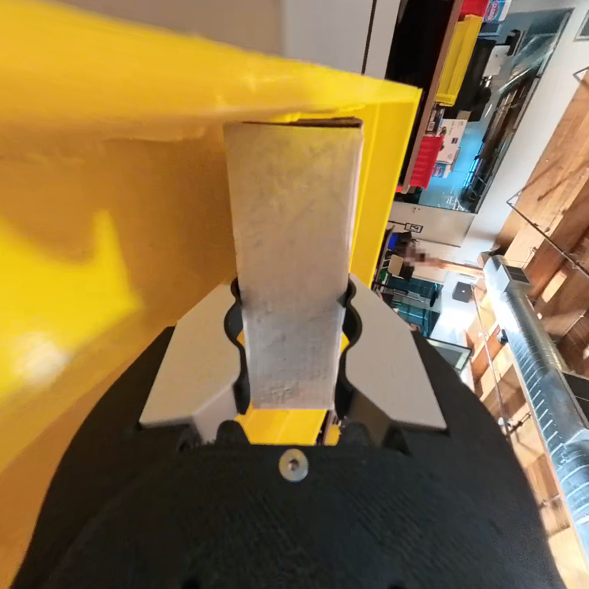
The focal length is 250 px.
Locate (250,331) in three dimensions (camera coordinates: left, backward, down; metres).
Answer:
(0.023, -0.127, 0.019)

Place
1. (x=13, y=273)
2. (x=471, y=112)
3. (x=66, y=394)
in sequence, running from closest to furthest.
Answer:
(x=13, y=273) → (x=66, y=394) → (x=471, y=112)

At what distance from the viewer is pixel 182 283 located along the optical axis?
0.515ft

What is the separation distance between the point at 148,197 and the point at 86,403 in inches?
4.19

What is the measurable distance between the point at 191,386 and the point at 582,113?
8.058m

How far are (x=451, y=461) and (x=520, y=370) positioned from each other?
4.187m

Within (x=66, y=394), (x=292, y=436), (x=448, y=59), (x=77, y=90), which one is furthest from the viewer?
(x=448, y=59)

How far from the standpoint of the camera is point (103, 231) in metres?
0.108

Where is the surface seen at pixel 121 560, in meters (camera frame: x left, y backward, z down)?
(0.027, -0.039, 0.042)

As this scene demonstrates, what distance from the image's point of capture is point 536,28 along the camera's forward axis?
475.8 cm

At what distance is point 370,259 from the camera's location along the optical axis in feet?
0.823

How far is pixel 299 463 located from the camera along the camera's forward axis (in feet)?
0.170

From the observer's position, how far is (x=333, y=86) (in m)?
0.079

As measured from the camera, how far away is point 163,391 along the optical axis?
0.224 feet

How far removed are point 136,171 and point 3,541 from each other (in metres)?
0.173

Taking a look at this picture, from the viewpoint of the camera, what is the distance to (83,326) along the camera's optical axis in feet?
0.365

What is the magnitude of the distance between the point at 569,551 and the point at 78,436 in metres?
4.457

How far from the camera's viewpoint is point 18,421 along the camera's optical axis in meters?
0.100

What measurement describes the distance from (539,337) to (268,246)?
430.3cm

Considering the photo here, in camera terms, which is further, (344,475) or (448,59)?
(448,59)

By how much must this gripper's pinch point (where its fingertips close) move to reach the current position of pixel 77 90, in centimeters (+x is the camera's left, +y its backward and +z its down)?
(3.3, 11.5, -1.6)

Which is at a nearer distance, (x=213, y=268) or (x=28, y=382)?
(x=28, y=382)

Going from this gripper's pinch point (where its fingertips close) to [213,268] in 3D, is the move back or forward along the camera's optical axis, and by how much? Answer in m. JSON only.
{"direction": "forward", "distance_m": 0.027}

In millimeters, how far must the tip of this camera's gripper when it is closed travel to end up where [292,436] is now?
115

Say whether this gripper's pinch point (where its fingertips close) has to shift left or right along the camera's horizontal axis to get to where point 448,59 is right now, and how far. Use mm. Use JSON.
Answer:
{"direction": "right", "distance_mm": 780}

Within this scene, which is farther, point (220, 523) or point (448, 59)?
point (448, 59)

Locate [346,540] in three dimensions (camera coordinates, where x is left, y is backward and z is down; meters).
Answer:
(-0.009, -0.041, 0.041)
